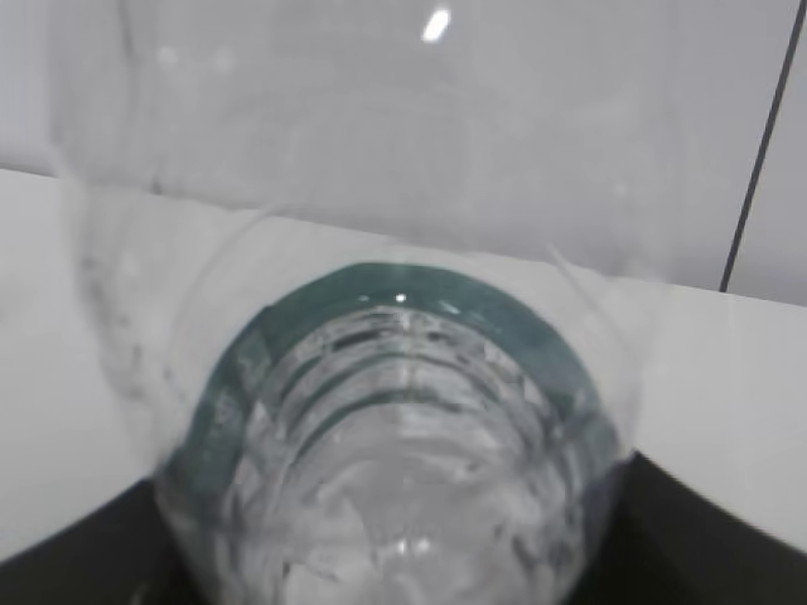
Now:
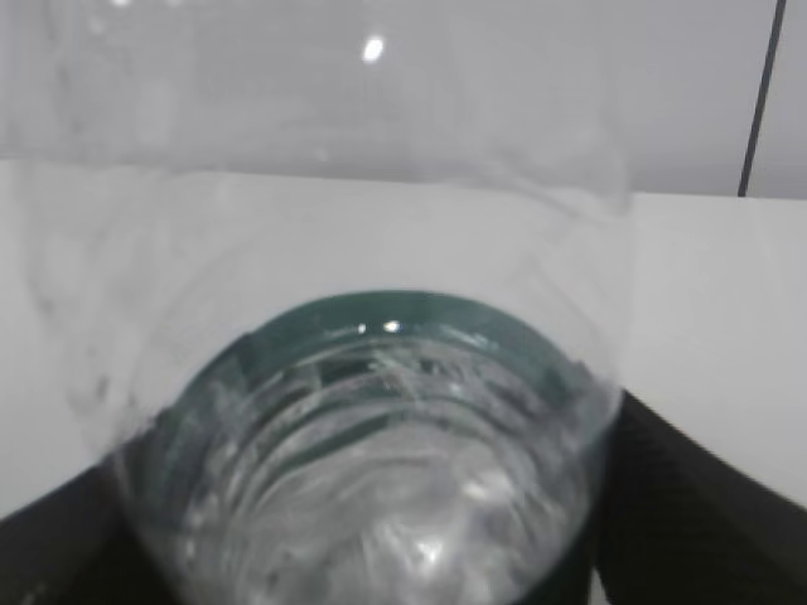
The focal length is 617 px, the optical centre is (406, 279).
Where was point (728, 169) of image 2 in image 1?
[712, 263]
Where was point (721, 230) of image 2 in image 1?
[699, 319]
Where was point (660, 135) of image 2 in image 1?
[656, 229]
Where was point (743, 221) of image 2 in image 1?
[718, 313]
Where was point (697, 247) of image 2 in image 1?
[677, 333]
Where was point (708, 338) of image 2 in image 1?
[673, 416]
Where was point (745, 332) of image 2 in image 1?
[704, 414]
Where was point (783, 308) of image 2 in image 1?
[738, 396]
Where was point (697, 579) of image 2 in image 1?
on the gripper
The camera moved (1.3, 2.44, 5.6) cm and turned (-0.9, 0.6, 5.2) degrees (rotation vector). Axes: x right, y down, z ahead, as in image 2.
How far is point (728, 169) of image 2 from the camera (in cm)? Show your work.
Same point in image 1: (712, 263)
Lens distortion: small
With the camera's turn undone = (712, 263) rotated by (0.9, -0.6, -5.2) degrees = (701, 226)
Shift in y = 226 - 169 = 57 px
Pixels from centre = 226 - 279 = -53 px
Depth = (focal length * move down - pixels from centre * move ahead) / shift = (617 * 2.44 - (-53) * 5.6) / 57 = (1505.48 - (-296.8)) / 57 = 1802.28 / 57 = 31.6 cm
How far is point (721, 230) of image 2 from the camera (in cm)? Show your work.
Same point in image 1: (699, 319)
Lens distortion: small
With the camera's turn undone = (699, 319) rotated by (0.9, -0.6, -5.2) degrees = (693, 283)
Shift in y = 283 - 230 = 53 px
Pixels from centre = 283 - 279 = 4 px
Depth = (focal length * move down - pixels from centre * move ahead) / shift = (617 * 2.44 - 4 * 5.6) / 53 = (1505.48 - 22.4) / 53 = 1483.08 / 53 = 28.0 cm
